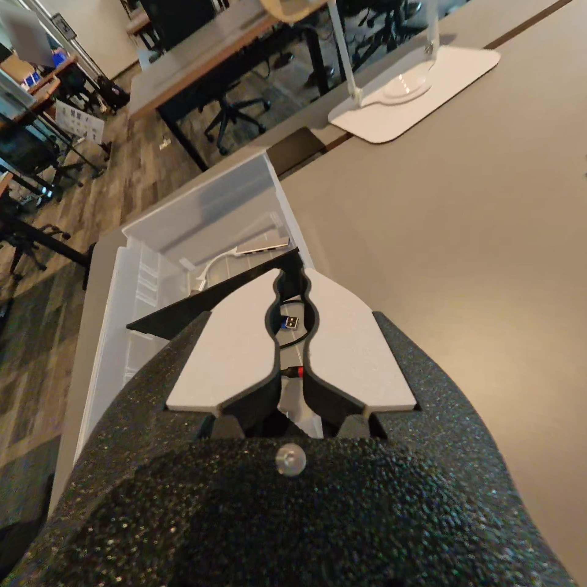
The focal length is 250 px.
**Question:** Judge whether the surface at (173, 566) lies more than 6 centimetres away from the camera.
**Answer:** no

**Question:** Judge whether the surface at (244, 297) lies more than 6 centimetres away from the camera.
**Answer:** yes

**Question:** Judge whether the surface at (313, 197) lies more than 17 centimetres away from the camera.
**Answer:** yes

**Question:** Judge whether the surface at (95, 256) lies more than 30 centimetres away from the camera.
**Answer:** yes

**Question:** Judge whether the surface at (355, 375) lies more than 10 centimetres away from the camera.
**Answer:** no

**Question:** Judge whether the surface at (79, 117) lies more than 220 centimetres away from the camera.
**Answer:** yes

